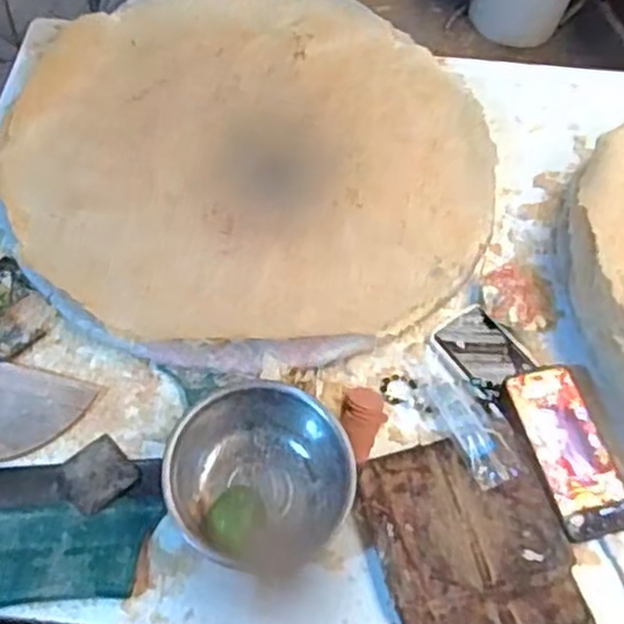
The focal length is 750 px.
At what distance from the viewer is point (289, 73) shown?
39.30 inches

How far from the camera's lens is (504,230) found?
92.9 cm

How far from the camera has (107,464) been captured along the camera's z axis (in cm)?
72.7

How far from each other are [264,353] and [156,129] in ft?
1.150

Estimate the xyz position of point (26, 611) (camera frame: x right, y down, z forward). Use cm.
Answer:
(-24.3, 25.1, 65.4)

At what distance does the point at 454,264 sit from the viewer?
864mm

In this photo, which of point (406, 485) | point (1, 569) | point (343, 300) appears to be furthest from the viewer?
point (343, 300)

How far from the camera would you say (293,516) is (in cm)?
72.5

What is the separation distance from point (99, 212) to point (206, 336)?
211 millimetres

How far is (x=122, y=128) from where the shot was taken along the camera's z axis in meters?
0.922

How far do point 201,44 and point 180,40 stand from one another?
0.031 meters

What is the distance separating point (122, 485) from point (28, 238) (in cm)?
29.1

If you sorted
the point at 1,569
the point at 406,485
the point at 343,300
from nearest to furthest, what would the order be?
the point at 1,569
the point at 406,485
the point at 343,300

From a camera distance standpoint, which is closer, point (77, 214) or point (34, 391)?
point (34, 391)

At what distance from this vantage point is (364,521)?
71.6 cm

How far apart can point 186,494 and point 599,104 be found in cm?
78.4

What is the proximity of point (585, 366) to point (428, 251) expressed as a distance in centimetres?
20.6

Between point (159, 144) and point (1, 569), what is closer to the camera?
point (1, 569)

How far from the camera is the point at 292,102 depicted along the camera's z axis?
0.974 meters

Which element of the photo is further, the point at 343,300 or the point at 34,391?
the point at 343,300

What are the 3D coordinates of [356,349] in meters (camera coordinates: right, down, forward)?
(0.046, 0.037, 0.813)

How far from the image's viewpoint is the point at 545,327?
2.770ft

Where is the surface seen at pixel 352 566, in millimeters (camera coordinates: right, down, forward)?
(34, 223, 701)
